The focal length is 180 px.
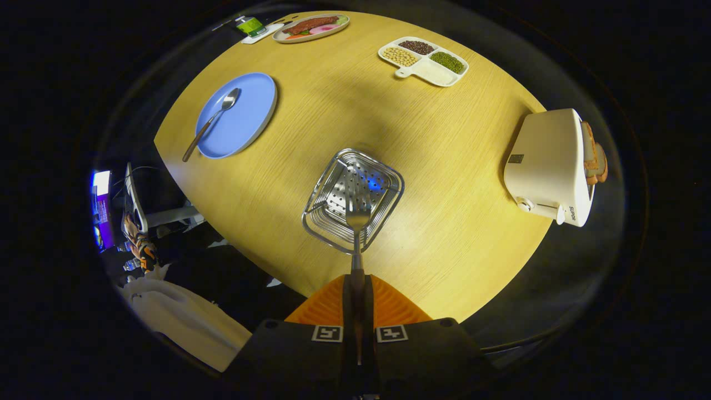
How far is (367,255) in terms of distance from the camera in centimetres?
27.7

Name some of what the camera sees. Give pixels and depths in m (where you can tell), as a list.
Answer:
- wire cutlery holder (383, 191)
- fork (357, 222): 0.183 m
- spoon (214, 118)
- blue plate (253, 119): 0.252 m

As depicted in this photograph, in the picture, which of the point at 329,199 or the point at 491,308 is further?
the point at 491,308

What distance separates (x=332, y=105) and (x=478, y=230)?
34.1 cm

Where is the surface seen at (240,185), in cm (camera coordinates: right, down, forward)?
(-21.6, -4.5, 27.8)

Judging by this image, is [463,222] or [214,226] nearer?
[463,222]

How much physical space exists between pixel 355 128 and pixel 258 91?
0.225m

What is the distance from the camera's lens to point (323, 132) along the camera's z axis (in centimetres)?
25.9

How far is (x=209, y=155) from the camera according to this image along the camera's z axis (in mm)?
245

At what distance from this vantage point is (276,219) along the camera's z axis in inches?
11.15

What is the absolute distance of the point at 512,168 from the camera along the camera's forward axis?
0.206 metres

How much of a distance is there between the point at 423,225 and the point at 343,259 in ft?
0.465

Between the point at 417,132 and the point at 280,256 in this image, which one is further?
the point at 280,256

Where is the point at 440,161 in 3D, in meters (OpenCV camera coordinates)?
(0.123, -0.080, 0.252)

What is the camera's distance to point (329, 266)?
0.289m

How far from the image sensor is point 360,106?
0.249m

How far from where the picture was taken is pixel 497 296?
281 millimetres

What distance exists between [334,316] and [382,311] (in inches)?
1.04
